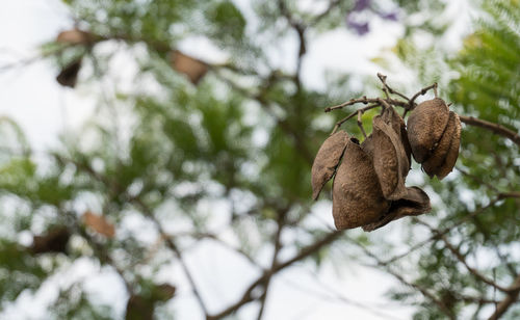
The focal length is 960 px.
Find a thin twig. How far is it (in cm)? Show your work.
Location: (463, 259)
Endpoints: (417, 219), (505, 291)
Size in pixels = sqrt((505 - 417)^2 + (291 - 219)^2) = 114 px
Actual size: about 8.9 cm
Distance from the camera = focal length * actual size / size in pixels = 960 * 8.9 / 114 = 74.9 cm
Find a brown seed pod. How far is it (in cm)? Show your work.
Location: (357, 190)
Endpoints: (354, 139), (358, 225)
Size in pixels = sqrt((358 - 354)^2 + (225 - 139)^2) = 86 px
Actual size: about 5.2 cm
Distance from the camera = focal length * actual size / size in pixels = 960 * 5.2 / 86 = 58.0 cm
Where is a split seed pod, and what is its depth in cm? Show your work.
Location: (389, 158)
Endpoints: (383, 111), (395, 200)
Size in pixels = sqrt((395 - 383)^2 + (200 - 111)^2) = 90 px
Actual size: about 5.3 cm
Distance from the camera = focal length * actual size / size in pixels = 960 * 5.3 / 90 = 56.5 cm
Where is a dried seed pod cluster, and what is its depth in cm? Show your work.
Location: (387, 165)
Endpoints: (314, 198), (458, 117)
Size in pixels = sqrt((458 - 314)^2 + (198 - 117)^2) = 165 px
Actual size: about 10.0 cm
Distance from the camera = focal length * actual size / size in pixels = 960 * 10.0 / 165 = 58.2 cm
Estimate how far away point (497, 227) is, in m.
0.864
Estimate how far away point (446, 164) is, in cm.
59.5
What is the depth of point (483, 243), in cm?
85.5
